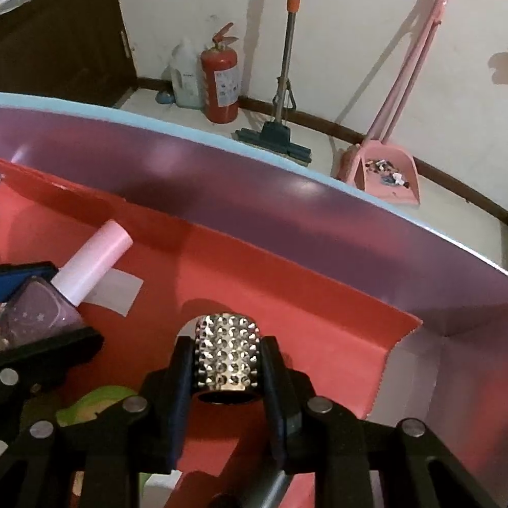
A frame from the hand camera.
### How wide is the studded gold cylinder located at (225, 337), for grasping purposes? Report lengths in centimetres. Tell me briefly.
About 2.2 cm across.

